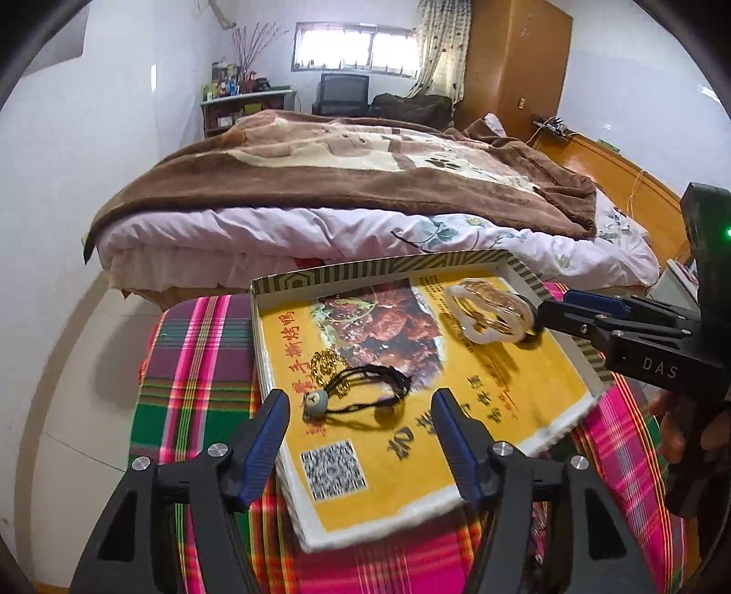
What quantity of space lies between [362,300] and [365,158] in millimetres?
711

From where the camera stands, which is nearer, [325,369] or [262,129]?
[325,369]

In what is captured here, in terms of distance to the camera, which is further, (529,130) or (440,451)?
(529,130)

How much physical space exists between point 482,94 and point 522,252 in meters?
1.971

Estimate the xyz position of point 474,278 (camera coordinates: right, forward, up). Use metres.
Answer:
(0.145, 0.340, 0.054)

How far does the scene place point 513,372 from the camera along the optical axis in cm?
24.5

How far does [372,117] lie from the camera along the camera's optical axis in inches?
76.62

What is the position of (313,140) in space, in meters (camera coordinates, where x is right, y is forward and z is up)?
(-0.164, 0.787, 0.598)

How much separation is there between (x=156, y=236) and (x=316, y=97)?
2366 mm

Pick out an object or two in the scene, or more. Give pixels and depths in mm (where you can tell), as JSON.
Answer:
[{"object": "bright plaid cloth", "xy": [192, 366], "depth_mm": 220}, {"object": "black cord bracelet", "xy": [361, 393]}, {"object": "bed", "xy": [347, 183], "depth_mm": 622}]

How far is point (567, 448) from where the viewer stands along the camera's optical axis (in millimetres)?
193

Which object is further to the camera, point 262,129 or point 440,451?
point 262,129

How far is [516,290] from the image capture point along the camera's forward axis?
337mm

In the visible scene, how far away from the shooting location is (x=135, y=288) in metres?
0.487

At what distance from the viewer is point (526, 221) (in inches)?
26.12

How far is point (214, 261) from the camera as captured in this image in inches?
19.94

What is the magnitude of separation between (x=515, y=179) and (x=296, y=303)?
47.63 inches

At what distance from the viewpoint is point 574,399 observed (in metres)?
0.227
